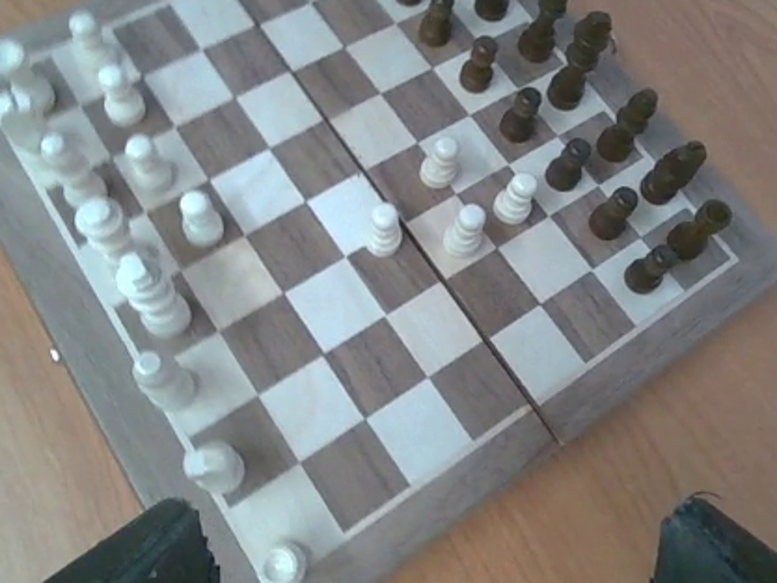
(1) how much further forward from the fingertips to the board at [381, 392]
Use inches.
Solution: 6.6 in
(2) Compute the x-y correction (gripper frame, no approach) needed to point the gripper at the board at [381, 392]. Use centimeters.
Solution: 2.2 cm to the left, 9.3 cm down
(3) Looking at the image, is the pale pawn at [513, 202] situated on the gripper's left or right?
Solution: right
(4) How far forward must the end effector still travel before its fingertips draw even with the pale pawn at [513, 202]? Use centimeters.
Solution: 22.2 cm
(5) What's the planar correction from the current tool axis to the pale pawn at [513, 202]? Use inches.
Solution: 1.3 in to the right, 1.3 in down
